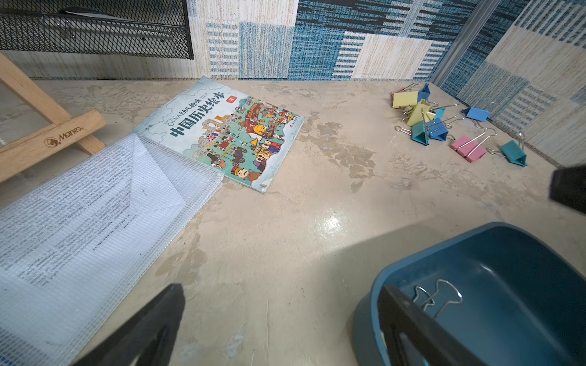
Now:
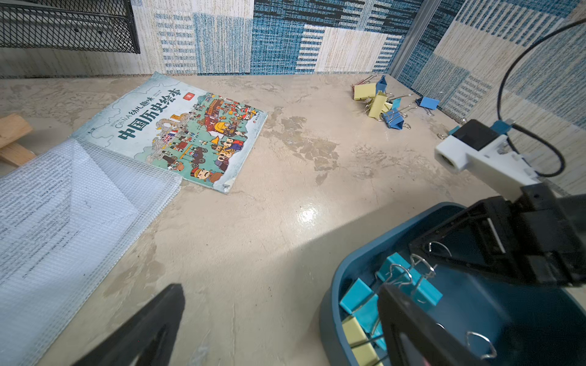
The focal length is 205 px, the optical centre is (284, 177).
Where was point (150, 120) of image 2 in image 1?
[197, 119]
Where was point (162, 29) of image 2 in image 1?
[211, 37]
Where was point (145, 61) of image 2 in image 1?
[194, 66]
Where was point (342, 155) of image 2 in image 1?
[378, 163]
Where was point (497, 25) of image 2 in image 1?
[568, 30]
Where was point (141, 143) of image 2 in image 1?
[189, 140]
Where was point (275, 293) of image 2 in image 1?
[307, 295]
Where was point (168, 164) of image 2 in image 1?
[212, 161]
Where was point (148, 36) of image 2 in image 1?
[199, 44]
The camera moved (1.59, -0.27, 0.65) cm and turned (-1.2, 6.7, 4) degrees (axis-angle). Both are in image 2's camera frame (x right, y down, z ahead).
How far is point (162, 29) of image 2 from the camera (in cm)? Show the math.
Match in image 1: (211, 37)
Lens distortion: small, but non-square pixels can throw off triangulation
Estimated depth ≈ 38.7 cm
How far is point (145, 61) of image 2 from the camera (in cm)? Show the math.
Match in image 1: (194, 66)
Lens distortion: small, but non-square pixels can throw off triangulation
Estimated depth ≈ 40.5 cm
